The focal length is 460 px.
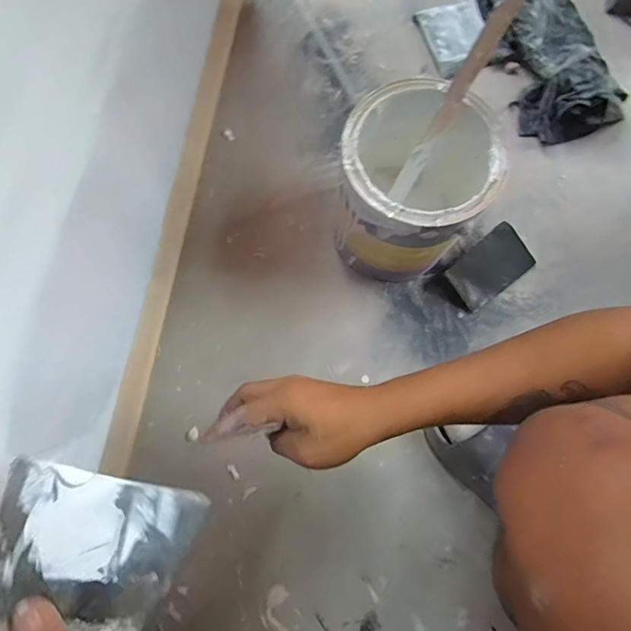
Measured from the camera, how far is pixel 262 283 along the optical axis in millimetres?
641

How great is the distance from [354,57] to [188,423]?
0.605 metres

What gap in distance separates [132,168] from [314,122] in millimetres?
363

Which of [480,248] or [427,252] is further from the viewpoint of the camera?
[480,248]

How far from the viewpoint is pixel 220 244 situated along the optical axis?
64.6 cm

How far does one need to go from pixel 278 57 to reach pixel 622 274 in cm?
60.0

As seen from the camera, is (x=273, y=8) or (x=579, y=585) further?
(x=273, y=8)

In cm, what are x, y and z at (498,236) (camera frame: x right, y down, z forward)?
(24.3, -10.7, 62.6)

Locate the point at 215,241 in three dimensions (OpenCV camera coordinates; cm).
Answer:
(-14.3, -10.7, 64.7)

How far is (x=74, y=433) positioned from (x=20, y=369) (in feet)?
0.401

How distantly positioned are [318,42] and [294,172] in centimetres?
23.9

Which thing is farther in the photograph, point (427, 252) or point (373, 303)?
point (373, 303)

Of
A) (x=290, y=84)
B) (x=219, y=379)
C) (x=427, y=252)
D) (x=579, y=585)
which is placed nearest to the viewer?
(x=579, y=585)

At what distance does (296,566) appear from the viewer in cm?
58.8

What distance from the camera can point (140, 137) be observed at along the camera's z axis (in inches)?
17.11

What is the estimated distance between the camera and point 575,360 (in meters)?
0.363

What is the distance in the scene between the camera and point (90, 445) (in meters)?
0.458

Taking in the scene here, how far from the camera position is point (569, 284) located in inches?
25.86

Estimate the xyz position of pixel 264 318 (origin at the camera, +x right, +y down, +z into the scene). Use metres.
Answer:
(-0.071, 0.003, 0.638)

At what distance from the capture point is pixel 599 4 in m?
0.745

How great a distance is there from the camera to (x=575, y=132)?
68.7 centimetres

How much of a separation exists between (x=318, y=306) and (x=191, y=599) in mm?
389

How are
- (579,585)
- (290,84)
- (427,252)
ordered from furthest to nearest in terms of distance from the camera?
1. (290,84)
2. (427,252)
3. (579,585)
